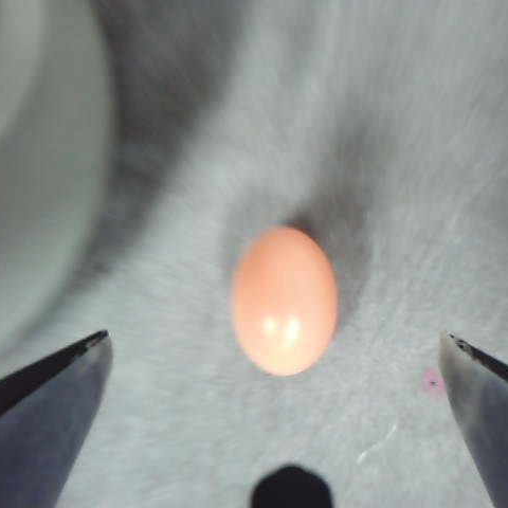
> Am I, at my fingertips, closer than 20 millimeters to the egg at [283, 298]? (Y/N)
N.
